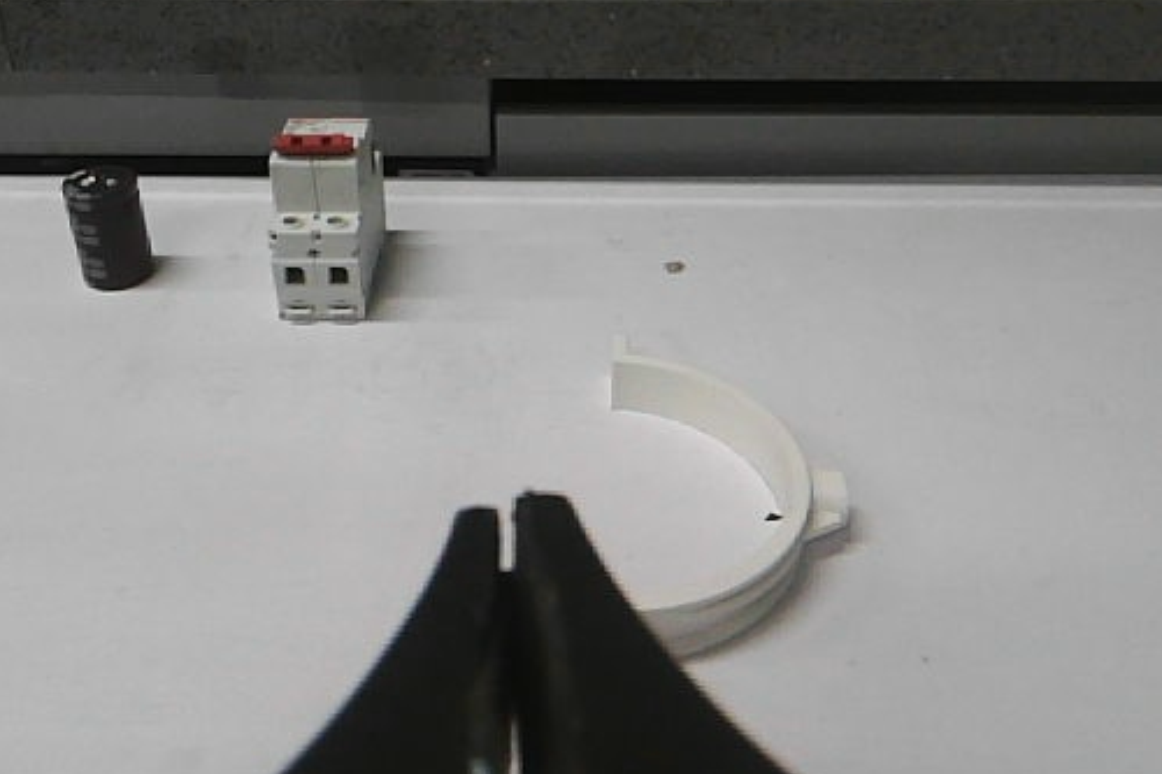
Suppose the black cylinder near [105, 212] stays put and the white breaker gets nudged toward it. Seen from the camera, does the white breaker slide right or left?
left

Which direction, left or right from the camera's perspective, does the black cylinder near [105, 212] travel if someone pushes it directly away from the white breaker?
left

